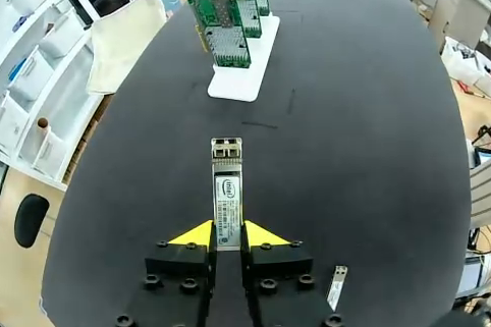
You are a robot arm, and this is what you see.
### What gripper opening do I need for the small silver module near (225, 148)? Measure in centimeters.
Roughly 1.4 cm

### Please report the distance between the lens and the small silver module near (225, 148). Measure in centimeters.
Roughly 10.7 cm

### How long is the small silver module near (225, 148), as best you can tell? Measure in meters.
Roughly 0.058 m

